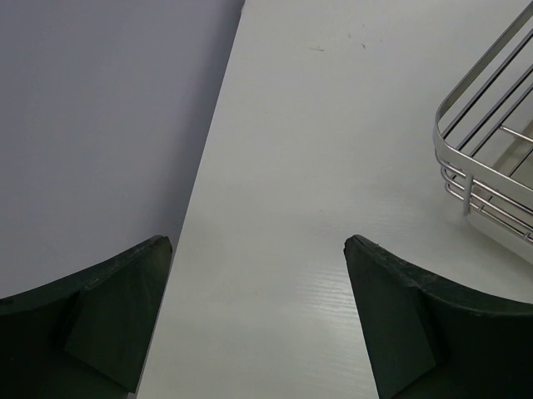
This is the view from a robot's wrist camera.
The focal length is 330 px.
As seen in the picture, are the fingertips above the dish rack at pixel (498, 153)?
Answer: no
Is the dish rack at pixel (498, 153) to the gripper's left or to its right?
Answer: right
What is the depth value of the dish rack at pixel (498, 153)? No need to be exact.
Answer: 27 centimetres
